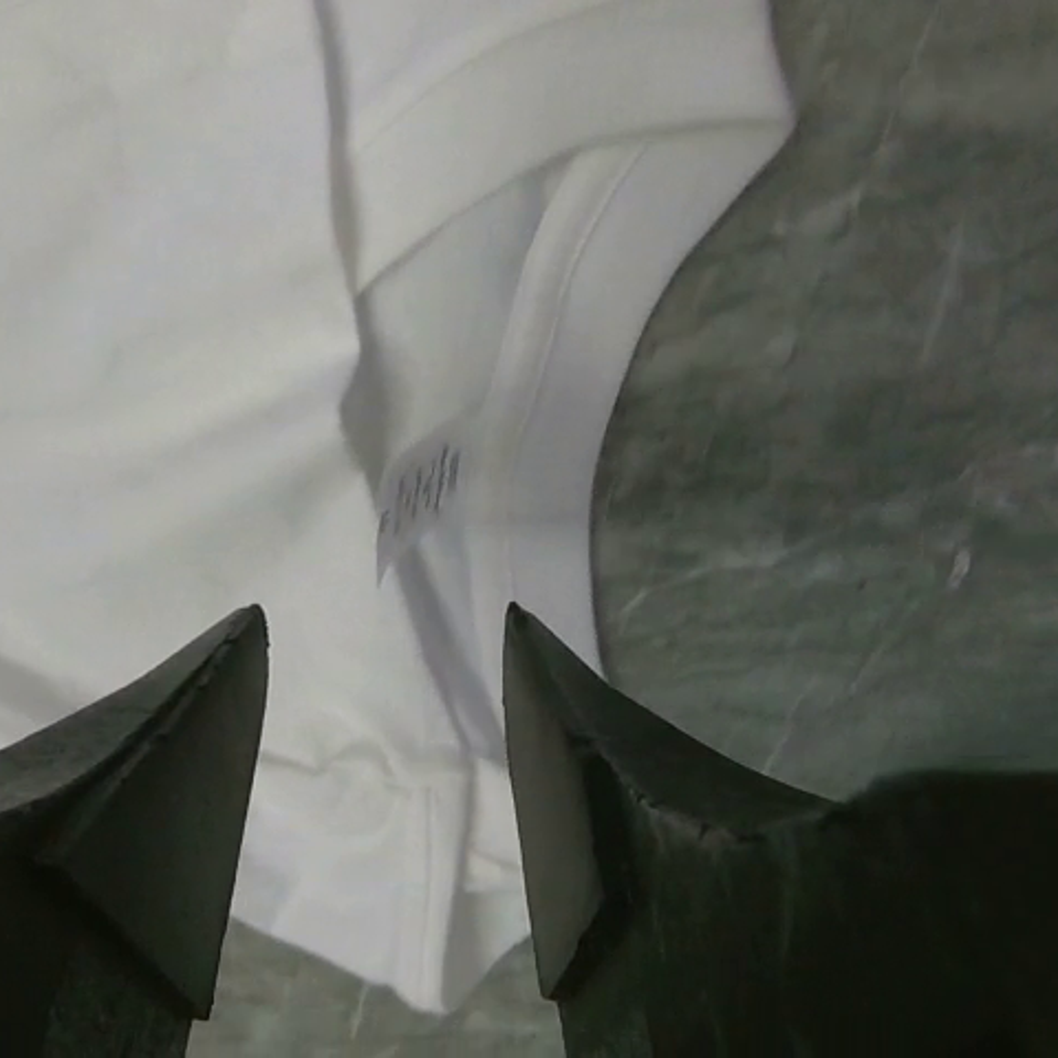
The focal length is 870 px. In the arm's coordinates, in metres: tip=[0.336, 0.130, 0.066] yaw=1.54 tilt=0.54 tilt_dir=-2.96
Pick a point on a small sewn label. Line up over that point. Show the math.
Small sewn label: pixel (426, 483)
Going straight down, the gripper lands at: (421, 523)
Offset right in the image ≈ 0.001 m
Offset up in the image ≈ 0.009 m
Image right, in the arm's axes = (cos(yaw), sin(yaw)) = (cos(1.54), sin(1.54)) = (0.031, 1.000)
Image up, in the arm's axes = (-sin(yaw), cos(yaw)) = (-1.000, 0.031)
Move = offset right * image right + offset up * image up = 0.001 * (0.031, 1.000) + 0.009 * (-1.000, 0.031) = (-0.009, 0.001) m
Target = tip + move = (0.336, 0.130) + (-0.009, 0.001) = (0.327, 0.131) m
Distance to move = sqrt((-0.009)^2 + 0.001^2) = 0.009 m
Already lined up (within 0.02 m)? 0.009 < 0.02, so yes
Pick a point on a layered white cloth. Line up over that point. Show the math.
Layered white cloth: pixel (89, 298)
Going straight down, the gripper lands at: (421, 523)
Offset right in the image ≈ -0.075 m
Offset up in the image ≈ 0.050 m
Image right, in the arm's axes = (cos(yaw), sin(yaw)) = (cos(1.54), sin(1.54)) = (0.031, 1.000)
Image up, in the arm's axes = (-sin(yaw), cos(yaw)) = (-1.000, 0.031)
Move = offset right * image right + offset up * image up = -0.075 * (0.031, 1.000) + 0.050 * (-1.000, 0.031) = (-0.052, -0.073) m
Target = tip + move = (0.336, 0.130) + (-0.052, -0.073) = (0.284, 0.057) m
Distance to move = sqrt((-0.052)^2 + (-0.073)^2) = 0.090 m
Already lined up (within 0.02 m)? 0.090 >= 0.02, so no
